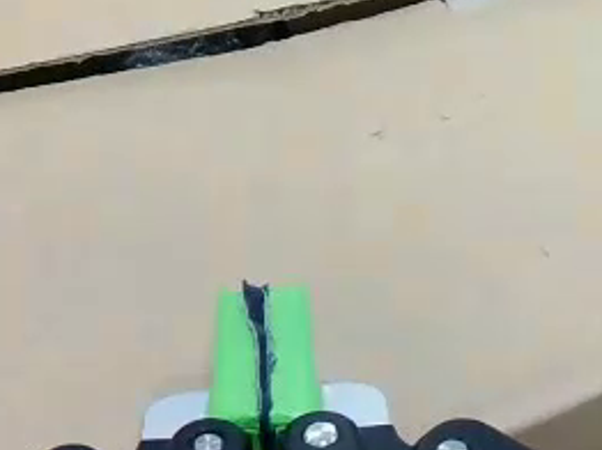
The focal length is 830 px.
(1) Which is nearest the camera out of pixel 557,419 and pixel 460,67?
Solution: pixel 557,419
(2) Report the depth value at pixel 194,361. Use mm. No need to be exact.
Solution: I'd estimate 158 millimetres.
(3) Please tell me the depth of pixel 212,177 as seen from the camera. Use mm. No need to be exact.
Solution: Somewhere near 184 millimetres.
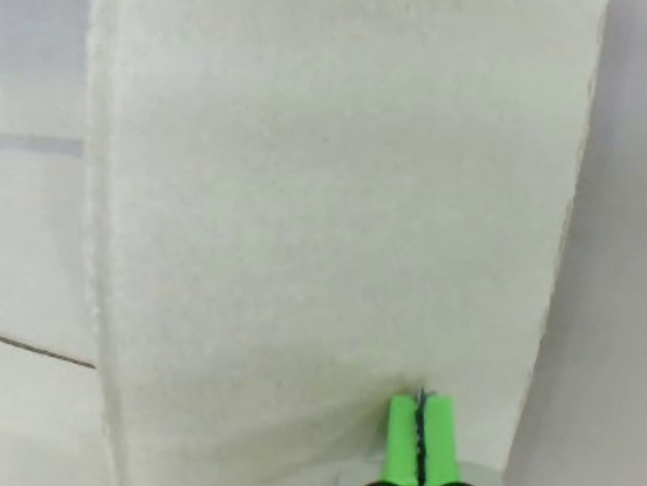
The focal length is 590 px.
(4) Which is nearest the camera out of pixel 374,167 and pixel 33,214?
Solution: pixel 374,167
(5) Report the depth value at pixel 299,375. Use mm. No need to be exact.
Solution: I'd estimate 135 millimetres.
(6) Please tell me the depth of pixel 219,459 as seen from the camera. Use mm. No need to be exact.
Solution: Somewhere near 140 millimetres.
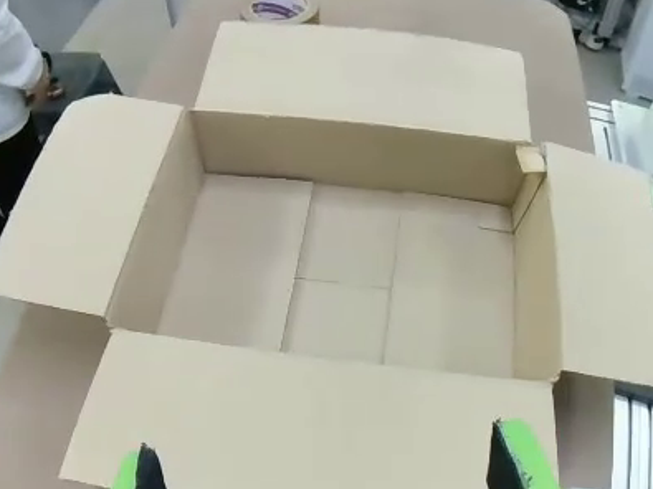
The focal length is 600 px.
(7) Which is nearest the camera out of the tape roll at 283,7 and pixel 650,33?
Solution: the tape roll at 283,7
(8) Report the depth value at the carton at 328,261. Use mm. No need to be exact.
Solution: I'd estimate 603 millimetres.
(9) Please tell me the depth of pixel 478,86 as seen from the camera. Use mm. No need to be exact.
Solution: Somewhere near 609 millimetres.
